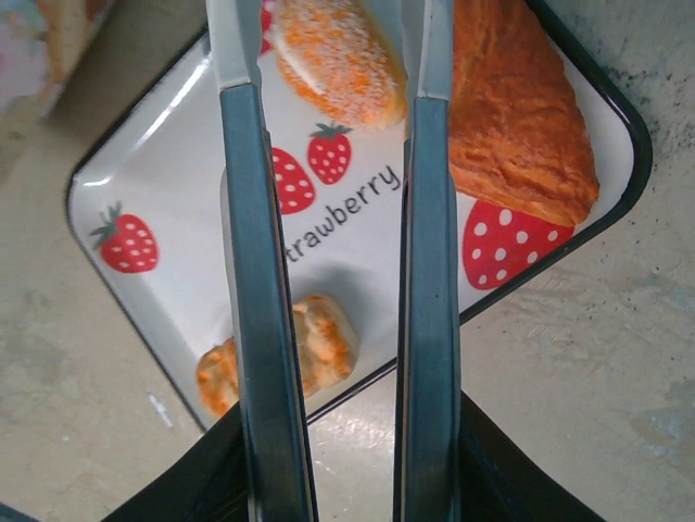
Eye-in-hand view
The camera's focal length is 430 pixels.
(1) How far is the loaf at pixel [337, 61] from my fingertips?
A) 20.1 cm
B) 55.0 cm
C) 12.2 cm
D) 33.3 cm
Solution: A)
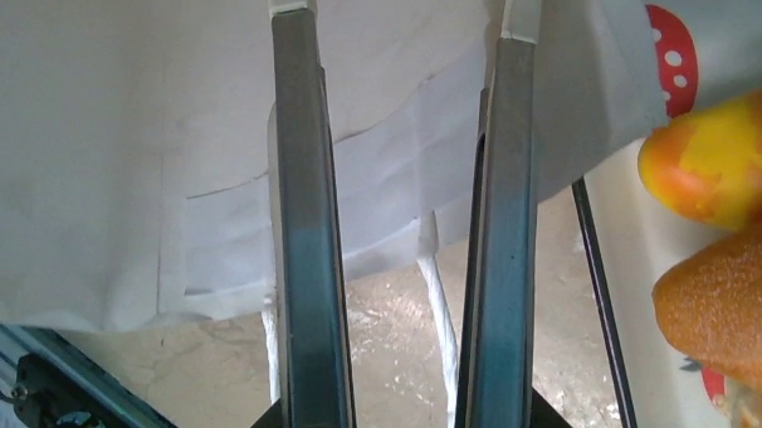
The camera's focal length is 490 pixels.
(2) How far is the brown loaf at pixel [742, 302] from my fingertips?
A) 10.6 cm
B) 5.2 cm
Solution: A)
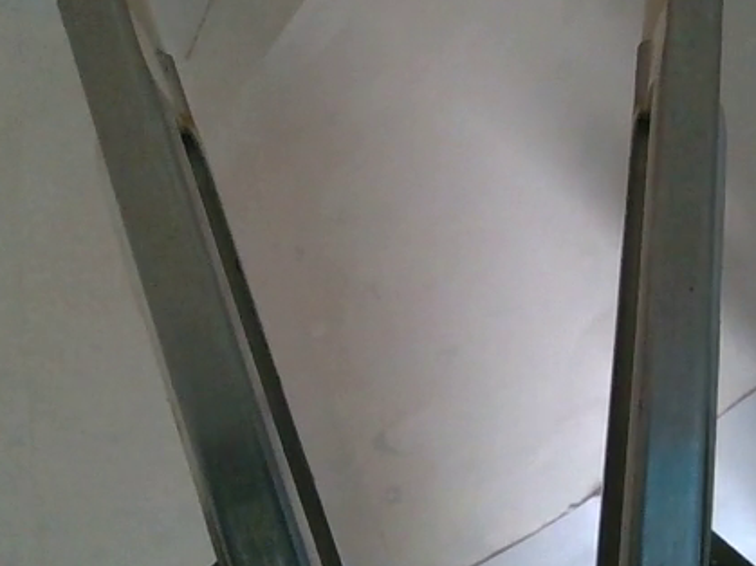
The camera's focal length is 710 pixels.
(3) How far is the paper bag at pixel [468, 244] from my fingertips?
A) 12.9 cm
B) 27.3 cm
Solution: A)
